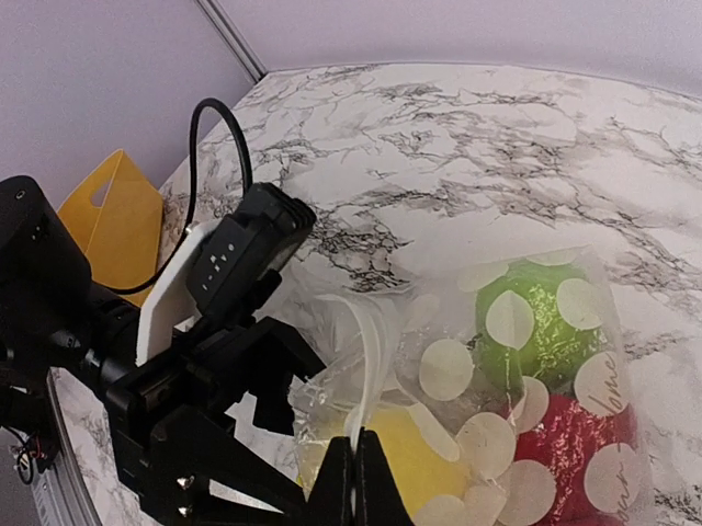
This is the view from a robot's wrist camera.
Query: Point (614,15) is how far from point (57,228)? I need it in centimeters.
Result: 49.6 cm.
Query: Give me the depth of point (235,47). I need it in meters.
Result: 0.702 m.
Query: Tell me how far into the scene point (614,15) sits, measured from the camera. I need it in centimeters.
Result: 26.6 cm.
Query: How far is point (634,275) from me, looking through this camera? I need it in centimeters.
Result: 21.0 cm.
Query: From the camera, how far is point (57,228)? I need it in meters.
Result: 0.135 m.
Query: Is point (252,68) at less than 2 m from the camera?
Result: Yes.
